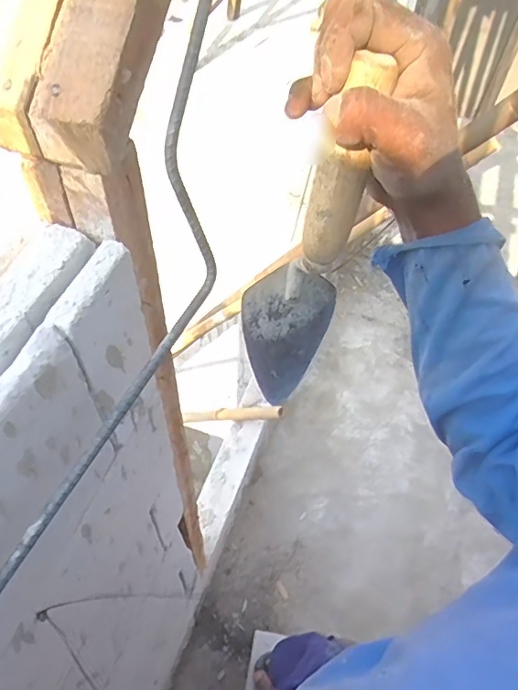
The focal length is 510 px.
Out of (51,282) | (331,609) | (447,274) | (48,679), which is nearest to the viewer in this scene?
(447,274)

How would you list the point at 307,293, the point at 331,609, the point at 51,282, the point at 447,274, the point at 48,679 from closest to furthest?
the point at 447,274
the point at 51,282
the point at 307,293
the point at 48,679
the point at 331,609

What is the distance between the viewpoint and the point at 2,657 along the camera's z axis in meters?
0.384

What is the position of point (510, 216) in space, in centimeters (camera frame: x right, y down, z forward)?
(106.4, -54.5, 216.2)

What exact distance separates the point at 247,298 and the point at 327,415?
1506 millimetres

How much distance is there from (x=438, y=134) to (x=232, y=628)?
1.439 meters

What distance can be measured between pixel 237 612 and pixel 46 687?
0.995 metres

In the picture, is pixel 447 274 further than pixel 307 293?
No

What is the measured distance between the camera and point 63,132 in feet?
1.034

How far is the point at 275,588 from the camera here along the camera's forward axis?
1444mm

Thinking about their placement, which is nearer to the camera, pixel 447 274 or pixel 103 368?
pixel 447 274

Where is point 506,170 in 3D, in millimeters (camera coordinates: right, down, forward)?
(1061, -747, 2187)

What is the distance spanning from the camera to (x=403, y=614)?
4.772 ft

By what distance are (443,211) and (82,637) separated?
0.545 metres

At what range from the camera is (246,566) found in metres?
1.468

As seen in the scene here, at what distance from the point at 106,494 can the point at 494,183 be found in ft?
7.171

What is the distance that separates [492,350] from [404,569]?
141.8 centimetres

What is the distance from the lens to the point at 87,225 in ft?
1.230

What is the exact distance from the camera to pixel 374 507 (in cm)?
162.1

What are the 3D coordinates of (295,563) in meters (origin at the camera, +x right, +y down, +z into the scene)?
(0.106, 0.640, 1.497)

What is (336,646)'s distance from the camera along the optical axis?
0.595 m

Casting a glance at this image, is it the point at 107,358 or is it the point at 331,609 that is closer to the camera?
the point at 107,358

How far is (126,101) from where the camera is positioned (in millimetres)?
316
